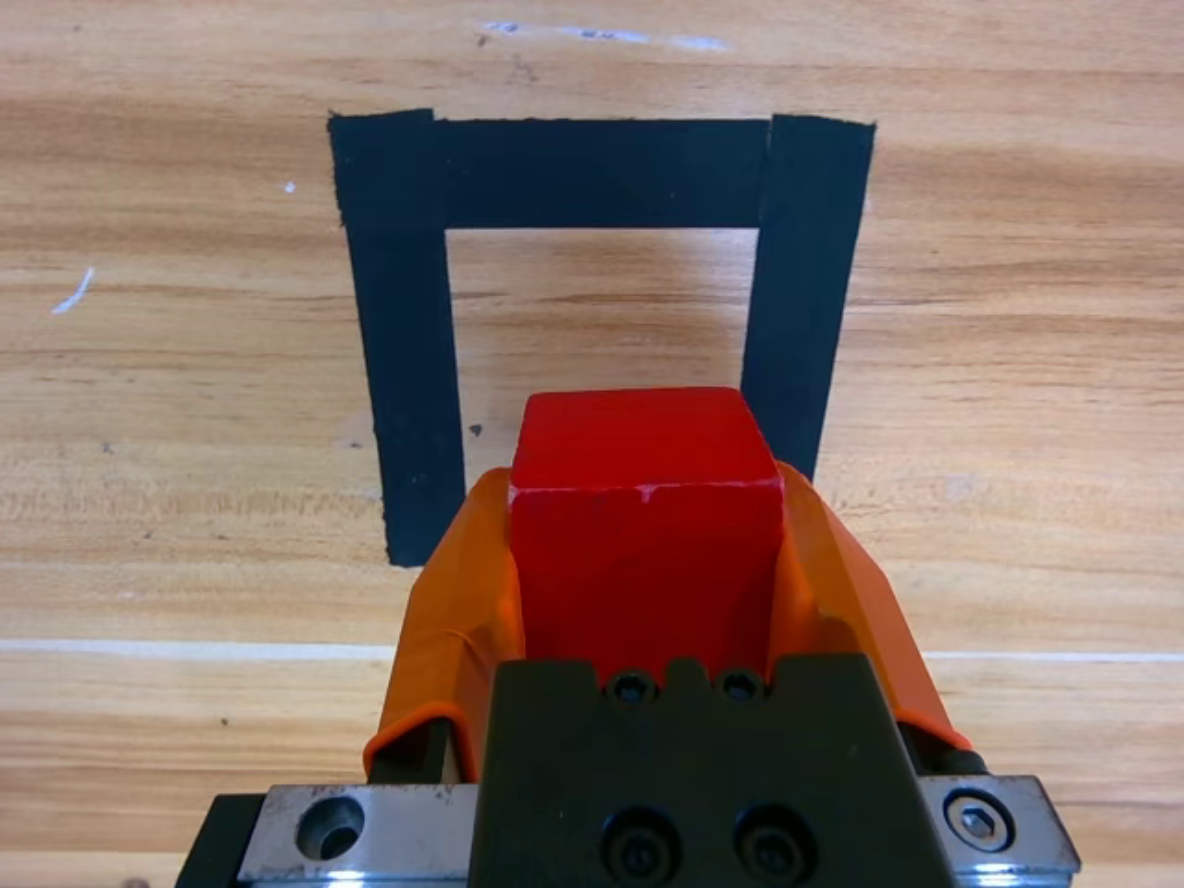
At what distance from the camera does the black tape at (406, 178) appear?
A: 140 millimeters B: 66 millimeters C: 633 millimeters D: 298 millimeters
A: 140 millimeters
